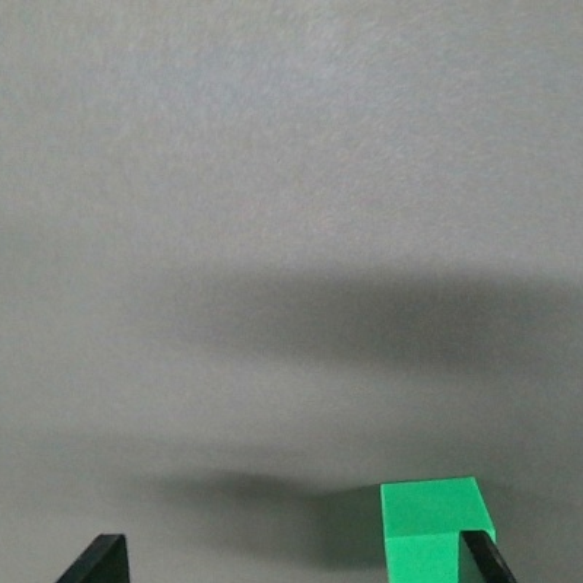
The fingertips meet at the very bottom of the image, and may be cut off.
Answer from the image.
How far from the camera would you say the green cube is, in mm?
192 mm.
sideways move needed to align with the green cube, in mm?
Right 42 mm.
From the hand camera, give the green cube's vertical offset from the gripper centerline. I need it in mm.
Up 6 mm.
